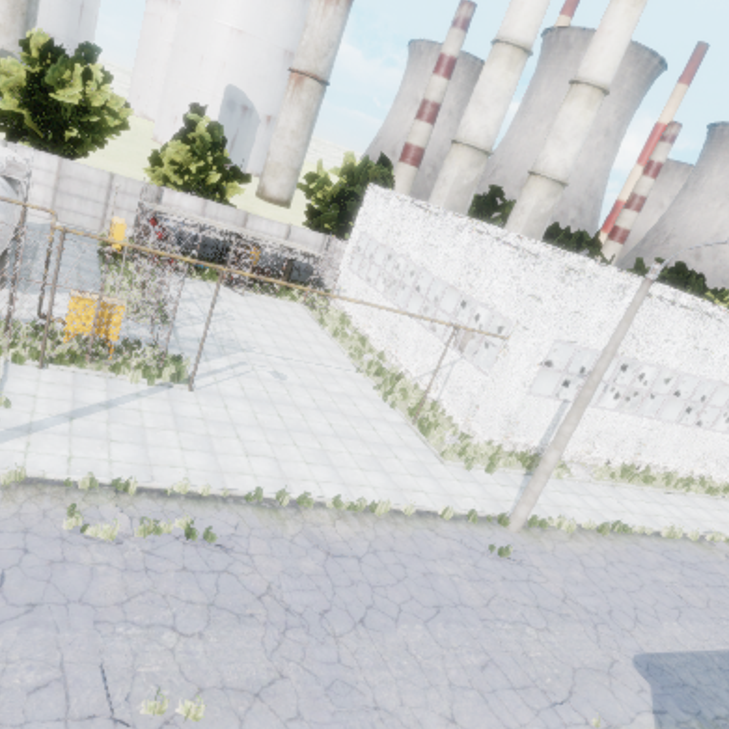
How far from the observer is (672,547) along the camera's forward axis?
75.6 feet

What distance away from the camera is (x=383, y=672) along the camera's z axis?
38.8 ft

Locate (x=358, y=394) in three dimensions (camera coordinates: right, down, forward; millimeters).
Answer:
(-356, 1354, 26082)

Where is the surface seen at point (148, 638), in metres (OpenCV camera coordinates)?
(-3.97, 5.02, 10.34)

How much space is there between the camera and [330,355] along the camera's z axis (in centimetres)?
2971

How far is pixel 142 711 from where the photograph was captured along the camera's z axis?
29.5ft

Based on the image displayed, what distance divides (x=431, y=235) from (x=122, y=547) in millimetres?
23050

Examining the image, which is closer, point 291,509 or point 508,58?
point 291,509

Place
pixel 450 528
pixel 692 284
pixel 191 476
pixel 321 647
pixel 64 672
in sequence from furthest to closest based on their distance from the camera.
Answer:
pixel 692 284 > pixel 450 528 > pixel 191 476 > pixel 321 647 > pixel 64 672

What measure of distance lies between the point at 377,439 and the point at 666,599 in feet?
34.1

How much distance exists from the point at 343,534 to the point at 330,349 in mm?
15847

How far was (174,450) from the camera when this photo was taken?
16465 millimetres

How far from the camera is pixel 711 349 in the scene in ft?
92.8

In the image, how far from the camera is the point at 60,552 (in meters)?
11.4

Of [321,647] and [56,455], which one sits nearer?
[321,647]

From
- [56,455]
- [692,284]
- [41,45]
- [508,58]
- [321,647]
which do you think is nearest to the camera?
[321,647]

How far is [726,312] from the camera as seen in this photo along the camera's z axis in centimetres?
4514

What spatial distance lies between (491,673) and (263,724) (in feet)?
18.2

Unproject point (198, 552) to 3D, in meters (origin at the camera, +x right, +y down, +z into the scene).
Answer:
(-3.77, 4.26, 12.95)

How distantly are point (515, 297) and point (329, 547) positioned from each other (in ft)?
46.4

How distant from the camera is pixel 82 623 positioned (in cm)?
1008

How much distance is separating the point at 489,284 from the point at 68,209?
999 inches

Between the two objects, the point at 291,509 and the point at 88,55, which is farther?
the point at 88,55
